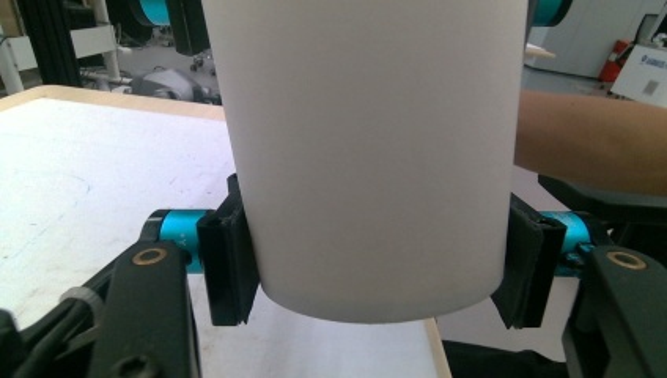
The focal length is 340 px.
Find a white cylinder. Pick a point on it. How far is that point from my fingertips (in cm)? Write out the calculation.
Where the fingertips would meet: at (362, 211), depth: about 11.4 cm
White cylinder: at (368, 84), depth: about 5.5 cm
Ahead = object depth - fingertip depth = 5.5 - 11.4 = -5.9 cm
Right of the fingertips: about -0.4 cm
Down from the fingertips: about -2.4 cm
Distance = sqrt(ahead^2 + right^2 + down^2) = sqrt((-5.9)^2 + (-0.4)^2 + (-2.4)^2) = 6.4 cm
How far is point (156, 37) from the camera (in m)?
3.640
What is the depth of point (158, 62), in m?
3.025
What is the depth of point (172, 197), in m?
0.334
